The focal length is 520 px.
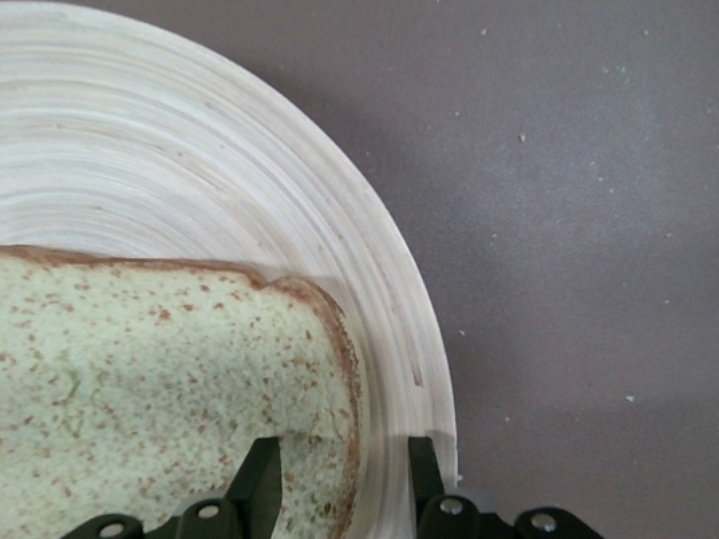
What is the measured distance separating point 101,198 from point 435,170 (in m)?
0.126

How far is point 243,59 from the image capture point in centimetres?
21.2

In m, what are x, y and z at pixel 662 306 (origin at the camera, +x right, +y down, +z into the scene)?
(0.113, 0.014, 0.188)

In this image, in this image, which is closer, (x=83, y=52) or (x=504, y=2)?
(x=83, y=52)

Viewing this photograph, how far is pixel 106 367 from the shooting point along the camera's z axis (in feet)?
0.574

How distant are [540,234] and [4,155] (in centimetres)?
20.1

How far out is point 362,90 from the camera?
0.205 m

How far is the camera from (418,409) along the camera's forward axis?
0.159 m

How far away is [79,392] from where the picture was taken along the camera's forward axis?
6.96 inches

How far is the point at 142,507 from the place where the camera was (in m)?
0.172

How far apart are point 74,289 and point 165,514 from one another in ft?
0.266

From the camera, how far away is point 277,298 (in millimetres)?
163

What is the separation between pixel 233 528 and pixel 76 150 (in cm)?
14.8

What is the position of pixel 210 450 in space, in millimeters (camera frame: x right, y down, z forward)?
(-48, 59, 168)

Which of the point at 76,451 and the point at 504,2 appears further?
the point at 504,2

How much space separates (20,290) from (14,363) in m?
0.025

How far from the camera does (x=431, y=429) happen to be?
157 mm

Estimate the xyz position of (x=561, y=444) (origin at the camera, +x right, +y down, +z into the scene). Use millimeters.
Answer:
(77, 66, 192)

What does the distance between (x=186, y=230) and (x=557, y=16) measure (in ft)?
0.530

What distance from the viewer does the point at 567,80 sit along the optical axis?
195 mm

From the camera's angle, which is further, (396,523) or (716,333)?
(716,333)
